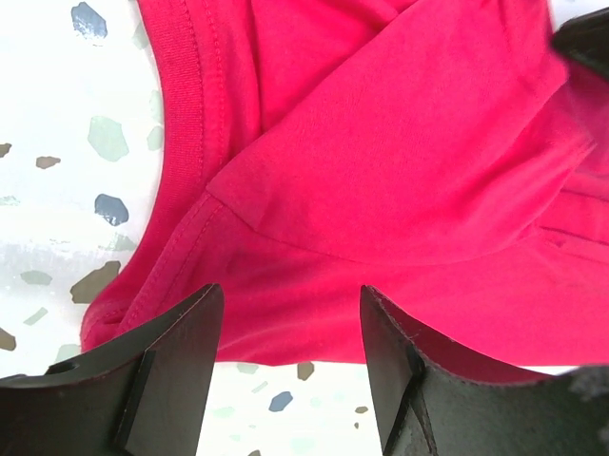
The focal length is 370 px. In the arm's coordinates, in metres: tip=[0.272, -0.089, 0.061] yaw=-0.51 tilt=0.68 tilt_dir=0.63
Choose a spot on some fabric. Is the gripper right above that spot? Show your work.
Fabric: pixel (406, 147)
Going straight down, the gripper lands at: (264, 258)
Gap right in the image: about 0.077 m
Gap up in the image: about 0.055 m
Image right, in the arm's axes = (cos(yaw), sin(yaw)) = (cos(-0.51), sin(-0.51)) = (0.873, -0.488)
Image up, in the arm's axes = (-sin(yaw), cos(yaw)) = (0.488, 0.873)
Move = gap right * image right + gap up * image up = 0.077 * (0.873, -0.488) + 0.055 * (0.488, 0.873) = (0.094, 0.010) m
Goal = tip + move = (0.272, -0.089) + (0.094, 0.010) = (0.366, -0.079) m
Distance to move = sqrt(0.094^2 + 0.010^2) = 0.095 m
Lined up (within 0.02 m)? 0.095 >= 0.02, so no
